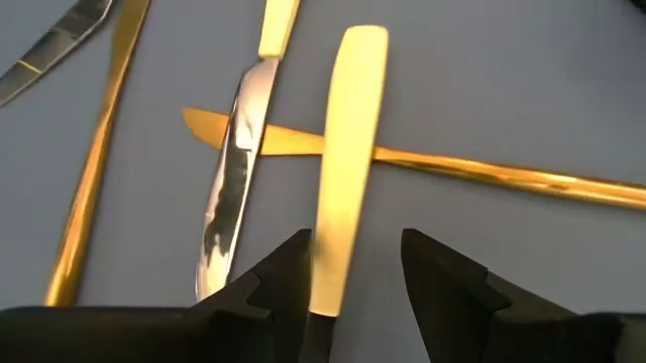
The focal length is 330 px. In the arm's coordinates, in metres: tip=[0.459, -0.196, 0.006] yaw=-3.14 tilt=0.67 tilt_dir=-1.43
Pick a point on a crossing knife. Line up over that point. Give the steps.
Crossing knife: pixel (234, 176)
Going straight down, the gripper lands at: (355, 242)
Gap right in the picture ~ -0.045 m
Gap up in the picture ~ 0.026 m
Picture right, in the arm's axes = (cos(yaw), sin(yaw)) = (cos(-3.14), sin(-3.14)) = (-1.000, -0.002)
Picture up, in the arm's axes = (-sin(yaw), cos(yaw)) = (0.002, -1.000)
Move = gap right * picture right + gap up * picture up = -0.045 * (-1.000, -0.002) + 0.026 * (0.002, -1.000) = (0.045, -0.026) m
New position = tip + move = (0.459, -0.196) + (0.045, -0.026) = (0.504, -0.222) m
Length of the move = sqrt(0.045**2 + (-0.026)**2) = 0.052 m
Lined up already (within 0.02 m)? 0.052 >= 0.02, so no
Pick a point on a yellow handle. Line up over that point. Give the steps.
Yellow handle: pixel (346, 151)
Going straight down, the gripper lands at: (355, 242)
Gap right in the picture ~ -0.002 m
Gap up in the picture ~ 0.028 m
Picture right, in the arm's axes = (cos(yaw), sin(yaw)) = (cos(-3.14), sin(-3.14)) = (-1.000, -0.002)
Picture up, in the arm's axes = (-sin(yaw), cos(yaw)) = (0.002, -1.000)
Move = gap right * picture right + gap up * picture up = -0.002 * (-1.000, -0.002) + 0.028 * (0.002, -1.000) = (0.002, -0.028) m
New position = tip + move = (0.459, -0.196) + (0.002, -0.028) = (0.461, -0.224) m
Length of the move = sqrt(0.002**2 + (-0.028)**2) = 0.028 m
Lined up already (within 0.02 m)? 0.028 >= 0.02, so no
